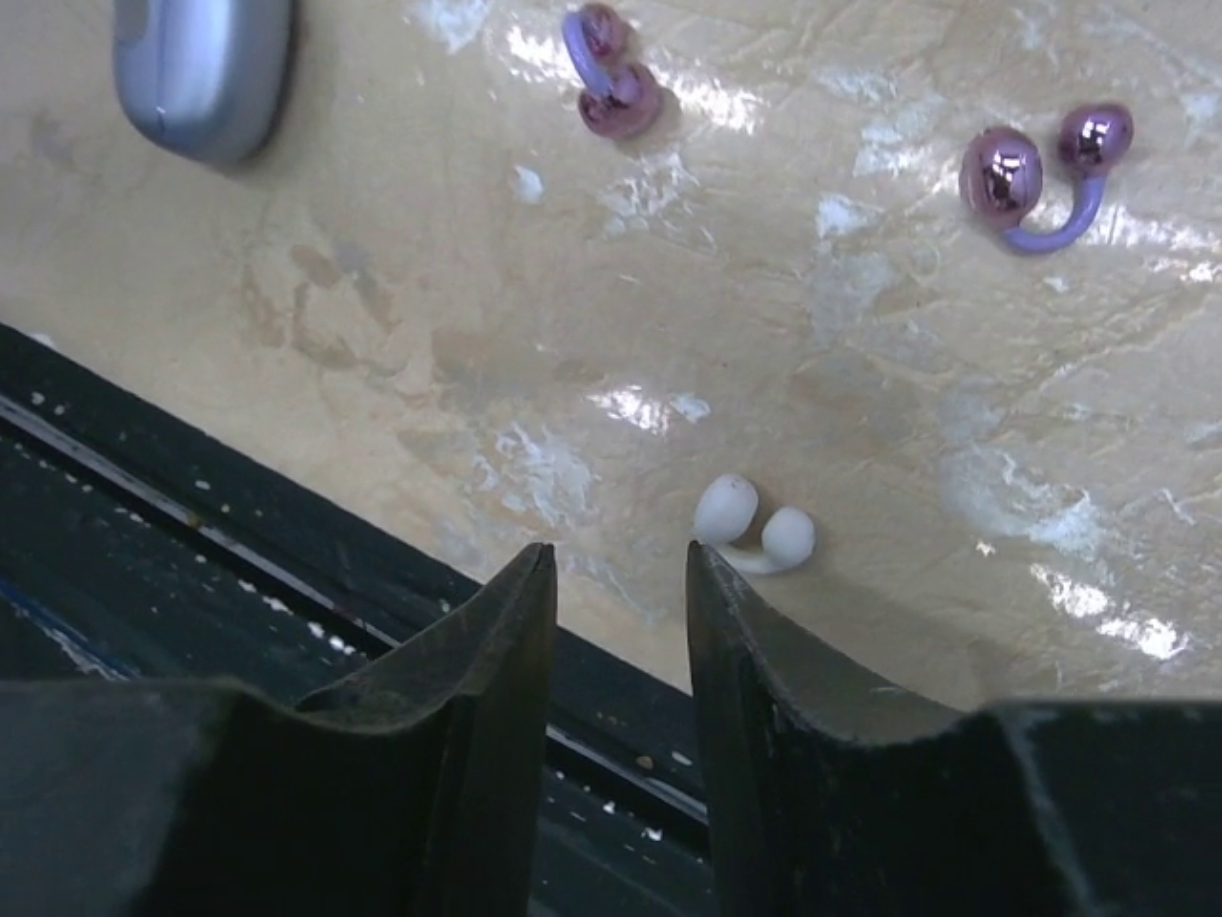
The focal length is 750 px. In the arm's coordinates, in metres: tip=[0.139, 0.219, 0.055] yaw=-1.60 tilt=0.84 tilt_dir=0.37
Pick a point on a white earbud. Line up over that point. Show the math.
White earbud: at (728, 507)
Going straight down, the gripper lands at: (689, 521)
Gap right in the picture ≈ 0.013 m
Gap up in the picture ≈ 0.006 m
Picture right, in the arm's axes = (cos(yaw), sin(yaw)) = (cos(-1.60), sin(-1.60)) = (-0.029, -1.000)
Picture up, in the arm's axes = (-sin(yaw), cos(yaw)) = (1.000, -0.029)
Move = gap right × picture right + gap up × picture up = 0.013 × (-0.029, -1.000) + 0.006 × (1.000, -0.029) = (0.006, -0.013) m
Target = tip + move = (0.139, 0.219) + (0.006, -0.013) = (0.145, 0.206) m
Length of the move = √(0.006² + (-0.013)²) = 0.014 m
Already lined up (within 0.02 m)? 0.014 < 0.02, so yes
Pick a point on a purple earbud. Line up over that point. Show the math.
Purple earbud: at (1003, 170)
Going straight down, the gripper lands at: (689, 521)
Gap right in the picture ≈ 0.067 m
Gap up in the picture ≈ 0.074 m
Picture right, in the arm's axes = (cos(yaw), sin(yaw)) = (cos(-1.60), sin(-1.60)) = (-0.029, -1.000)
Picture up, in the arm's axes = (-sin(yaw), cos(yaw)) = (1.000, -0.029)
Move = gap right × picture right + gap up × picture up = 0.067 × (-0.029, -1.000) + 0.074 × (1.000, -0.029) = (0.072, -0.069) m
Target = tip + move = (0.139, 0.219) + (0.072, -0.069) = (0.211, 0.150) m
Length of the move = √(0.072² + (-0.069)²) = 0.100 m
Already lined up (within 0.02 m)? 0.100 ≥ 0.02, so no
